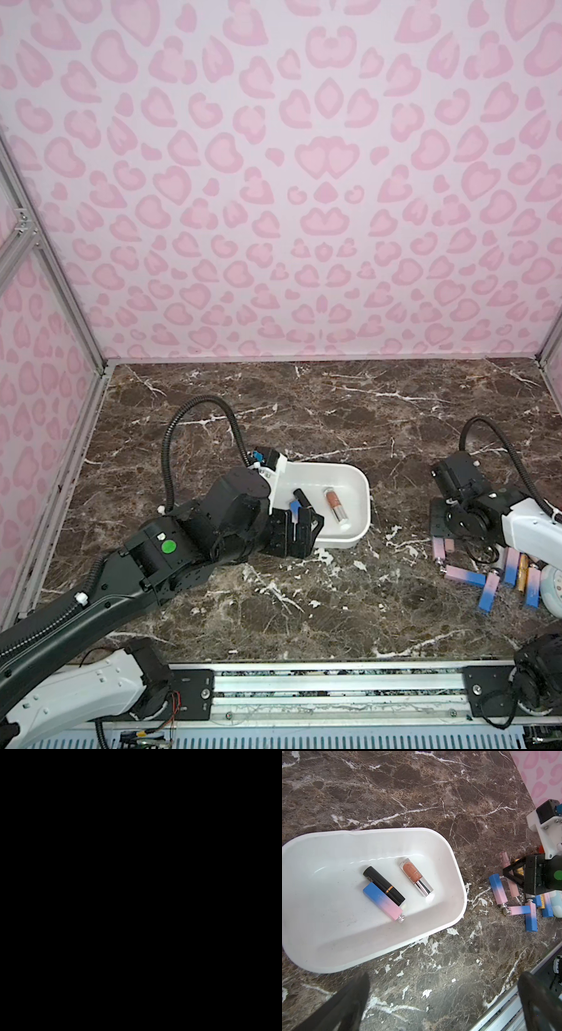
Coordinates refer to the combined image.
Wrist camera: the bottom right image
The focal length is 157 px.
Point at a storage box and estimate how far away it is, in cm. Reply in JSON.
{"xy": [450, 866], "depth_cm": 29.3}
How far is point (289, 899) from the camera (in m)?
0.189
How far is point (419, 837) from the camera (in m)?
0.286
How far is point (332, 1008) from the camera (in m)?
0.065
